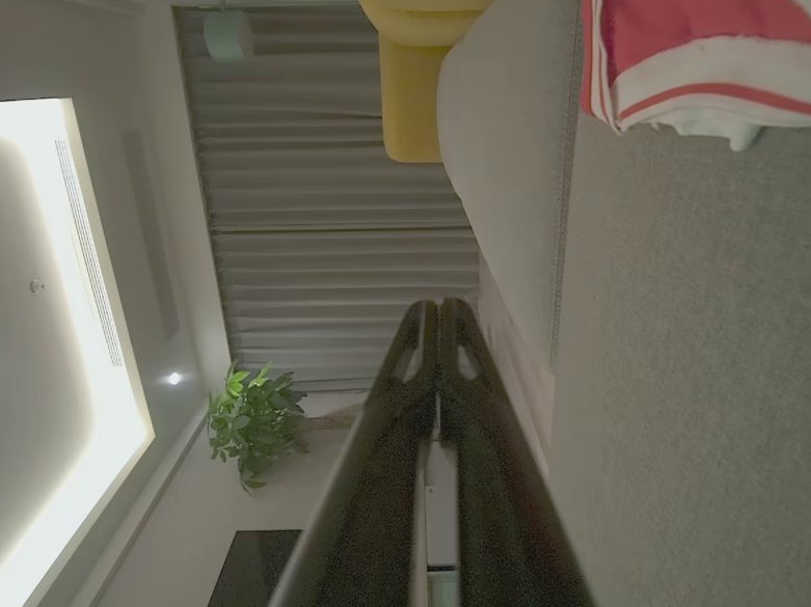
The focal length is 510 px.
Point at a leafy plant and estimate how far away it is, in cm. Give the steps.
Position in the image: (254, 413)
Opposite edges: (207, 432), (298, 423)
Size in the image = √((298 − 207)² + (432 − 423)²) = 91 px
Real size ≈ 59.6 cm
Distance from the camera = focal length × real size ÷ size in the image = 510 × 59.6 ÷ 91 = 334.0 cm
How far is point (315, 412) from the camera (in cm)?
382.3
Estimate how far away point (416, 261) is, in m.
3.929
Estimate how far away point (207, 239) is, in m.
3.743
